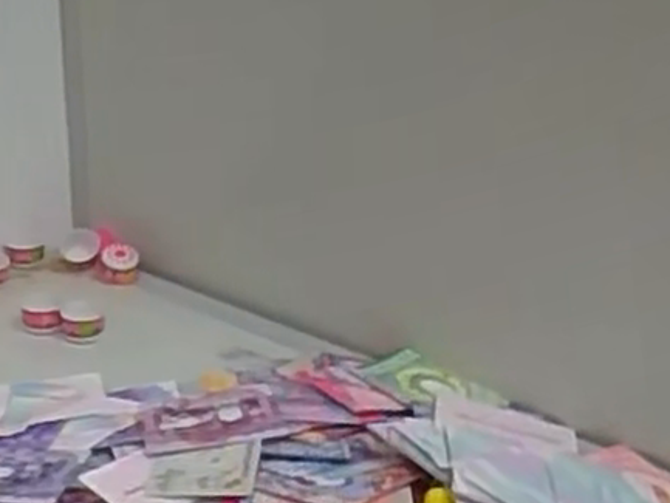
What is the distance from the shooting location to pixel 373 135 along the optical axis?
0.711 m

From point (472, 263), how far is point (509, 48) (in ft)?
0.593

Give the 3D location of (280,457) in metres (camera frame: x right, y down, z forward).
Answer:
(-0.034, 0.126, 0.672)

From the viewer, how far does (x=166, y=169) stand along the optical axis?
81.6 cm

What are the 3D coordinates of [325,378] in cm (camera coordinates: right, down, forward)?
(-0.9, 8.9, 78.0)

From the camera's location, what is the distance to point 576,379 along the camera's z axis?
771mm

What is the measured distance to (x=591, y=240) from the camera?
28.84 inches

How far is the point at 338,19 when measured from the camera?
0.617 metres

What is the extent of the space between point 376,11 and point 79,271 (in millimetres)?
474

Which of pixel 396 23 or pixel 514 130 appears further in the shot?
pixel 514 130

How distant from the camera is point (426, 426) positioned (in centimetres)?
72.1

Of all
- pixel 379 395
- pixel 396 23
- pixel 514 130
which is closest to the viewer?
pixel 396 23

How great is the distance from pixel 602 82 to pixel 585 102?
17 mm

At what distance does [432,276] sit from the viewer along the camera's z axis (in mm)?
792

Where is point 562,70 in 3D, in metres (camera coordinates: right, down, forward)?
(0.118, -0.097, 0.651)

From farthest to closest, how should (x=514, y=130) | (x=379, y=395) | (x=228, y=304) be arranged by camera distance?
1. (x=228, y=304)
2. (x=379, y=395)
3. (x=514, y=130)

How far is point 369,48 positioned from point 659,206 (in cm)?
19.7

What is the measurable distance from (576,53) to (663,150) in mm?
83

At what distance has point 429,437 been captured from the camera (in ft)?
2.337

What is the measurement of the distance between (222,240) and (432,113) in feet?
0.809

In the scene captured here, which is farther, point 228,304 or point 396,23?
point 228,304

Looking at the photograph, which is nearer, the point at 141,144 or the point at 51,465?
the point at 51,465

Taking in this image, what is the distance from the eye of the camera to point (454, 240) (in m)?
0.767
